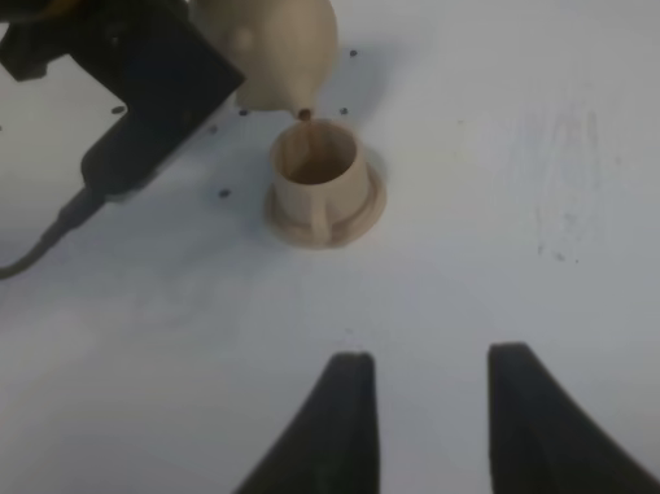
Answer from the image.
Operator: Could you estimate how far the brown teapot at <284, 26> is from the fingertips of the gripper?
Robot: 26.0 cm
